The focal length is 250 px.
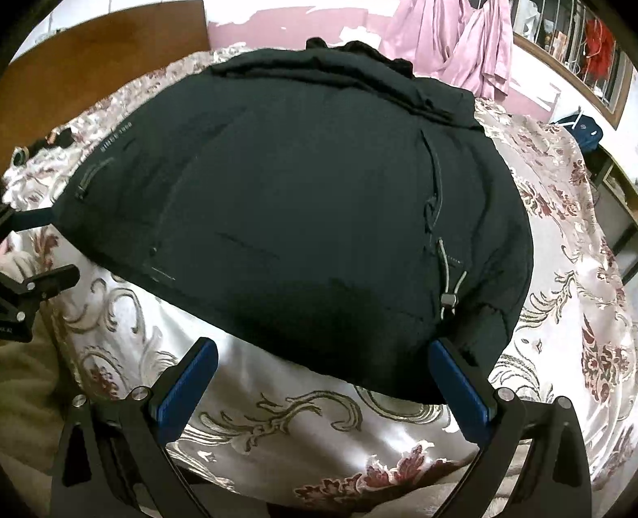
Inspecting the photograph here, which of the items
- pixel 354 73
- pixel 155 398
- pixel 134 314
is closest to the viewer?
pixel 155 398

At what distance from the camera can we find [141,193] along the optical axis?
0.17 metres

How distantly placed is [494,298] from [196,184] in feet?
0.69

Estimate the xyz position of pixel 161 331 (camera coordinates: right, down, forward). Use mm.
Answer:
(-115, 52, 151)

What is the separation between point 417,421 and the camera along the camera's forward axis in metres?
0.14

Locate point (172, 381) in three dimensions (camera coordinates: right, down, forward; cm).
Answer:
(-5.2, 4.3, 7.0)

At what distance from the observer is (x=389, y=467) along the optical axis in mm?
131

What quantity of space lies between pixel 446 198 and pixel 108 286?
0.983 feet

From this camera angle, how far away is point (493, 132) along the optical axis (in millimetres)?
328

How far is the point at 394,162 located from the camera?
184 mm

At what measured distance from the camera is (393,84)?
0.885 feet

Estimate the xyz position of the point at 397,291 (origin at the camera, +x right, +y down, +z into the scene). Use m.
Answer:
(0.047, 0.019, 0.143)

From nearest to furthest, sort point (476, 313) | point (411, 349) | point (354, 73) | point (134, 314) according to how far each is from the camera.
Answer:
point (476, 313) < point (411, 349) < point (134, 314) < point (354, 73)

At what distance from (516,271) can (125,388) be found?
281mm

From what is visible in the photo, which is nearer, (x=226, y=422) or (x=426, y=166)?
(x=226, y=422)

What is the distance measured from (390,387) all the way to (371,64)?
0.38 meters

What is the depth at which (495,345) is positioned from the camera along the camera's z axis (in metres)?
0.10

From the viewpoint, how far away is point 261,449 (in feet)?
0.42

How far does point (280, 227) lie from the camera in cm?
15.7

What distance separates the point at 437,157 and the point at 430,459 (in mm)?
250

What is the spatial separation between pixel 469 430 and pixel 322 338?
0.310 ft

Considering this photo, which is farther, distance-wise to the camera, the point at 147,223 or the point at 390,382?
the point at 147,223

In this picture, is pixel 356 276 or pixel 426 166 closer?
pixel 356 276
